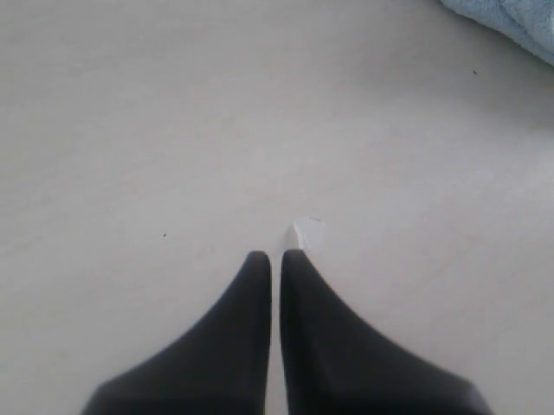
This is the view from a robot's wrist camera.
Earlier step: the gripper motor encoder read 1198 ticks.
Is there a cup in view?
No, there's no cup in view.

Farther one, the white fleck at (309, 233) or the point at (32, 304)? Return JSON.
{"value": "white fleck at (309, 233)"}

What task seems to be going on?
Possibly picking up a small white scrap

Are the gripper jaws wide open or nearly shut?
The jaws are nearly shut, with a narrow gap between the tips.

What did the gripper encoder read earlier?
1198 ticks

